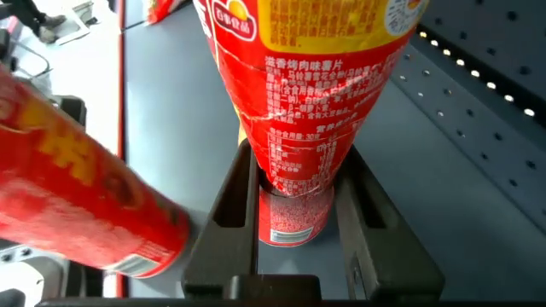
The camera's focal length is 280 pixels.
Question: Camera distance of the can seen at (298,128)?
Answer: 7.3 centimetres

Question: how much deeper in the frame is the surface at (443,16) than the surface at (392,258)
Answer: 12.6 centimetres

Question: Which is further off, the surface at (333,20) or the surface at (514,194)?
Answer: The surface at (514,194)

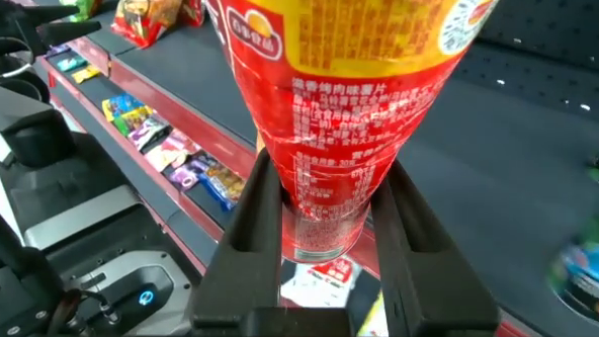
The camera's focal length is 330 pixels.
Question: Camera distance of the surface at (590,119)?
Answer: 39.7 centimetres

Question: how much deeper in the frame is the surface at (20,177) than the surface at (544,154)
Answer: 15.1 centimetres

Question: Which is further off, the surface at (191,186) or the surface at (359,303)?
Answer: The surface at (191,186)

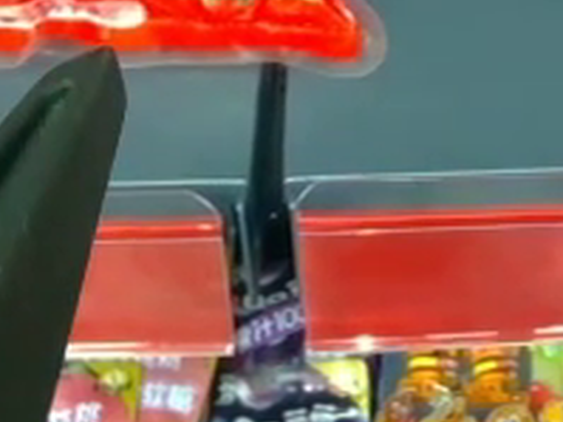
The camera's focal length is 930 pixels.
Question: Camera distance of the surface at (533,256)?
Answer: 23.5 centimetres

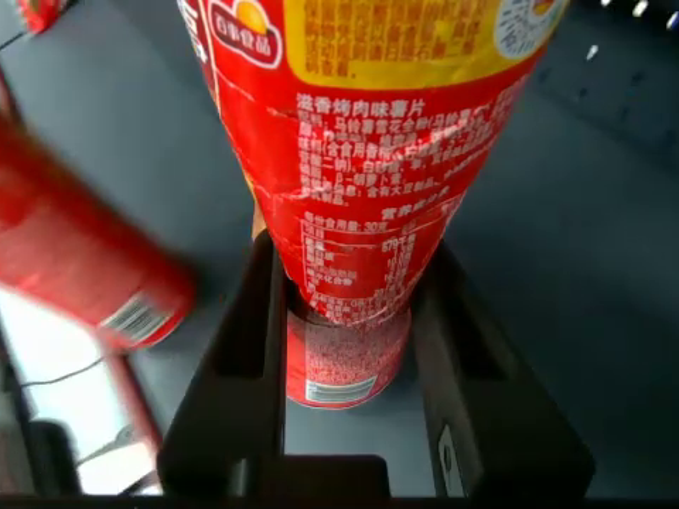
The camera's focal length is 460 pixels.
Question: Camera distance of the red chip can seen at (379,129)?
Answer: 6.0 centimetres

